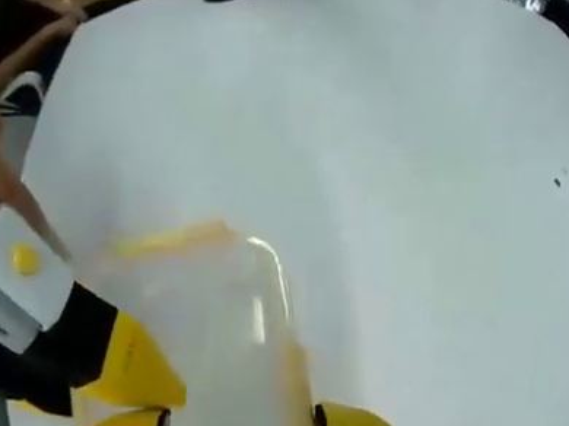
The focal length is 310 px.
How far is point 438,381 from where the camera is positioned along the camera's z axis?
6.76 inches

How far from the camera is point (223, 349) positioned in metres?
0.184

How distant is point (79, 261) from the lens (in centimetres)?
21.1

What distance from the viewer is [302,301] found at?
0.197 metres

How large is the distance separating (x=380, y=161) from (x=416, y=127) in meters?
0.061

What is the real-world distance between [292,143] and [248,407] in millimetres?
201

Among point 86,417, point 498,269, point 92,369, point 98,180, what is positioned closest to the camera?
point 92,369

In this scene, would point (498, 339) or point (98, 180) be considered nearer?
point (498, 339)

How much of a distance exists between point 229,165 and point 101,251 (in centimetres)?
12.5

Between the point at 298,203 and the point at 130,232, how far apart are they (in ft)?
0.433

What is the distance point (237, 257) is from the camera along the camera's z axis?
0.211m

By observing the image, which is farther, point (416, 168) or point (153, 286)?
point (416, 168)

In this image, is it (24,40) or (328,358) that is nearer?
(328,358)

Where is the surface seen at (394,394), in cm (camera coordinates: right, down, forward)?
(7.8, 11.5, 16.9)

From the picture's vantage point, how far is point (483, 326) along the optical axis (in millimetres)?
187

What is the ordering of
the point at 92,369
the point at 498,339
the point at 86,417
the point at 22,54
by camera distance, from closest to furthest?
1. the point at 92,369
2. the point at 86,417
3. the point at 498,339
4. the point at 22,54

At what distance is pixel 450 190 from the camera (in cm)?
23.4

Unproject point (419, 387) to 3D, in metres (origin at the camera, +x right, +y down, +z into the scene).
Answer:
(0.096, 0.112, 0.171)

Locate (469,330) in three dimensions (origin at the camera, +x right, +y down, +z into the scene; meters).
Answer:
(0.139, 0.078, 0.186)

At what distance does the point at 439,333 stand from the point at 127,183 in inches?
10.76

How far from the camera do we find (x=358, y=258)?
209mm

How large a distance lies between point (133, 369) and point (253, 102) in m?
0.254

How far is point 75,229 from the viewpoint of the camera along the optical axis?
22.4 cm
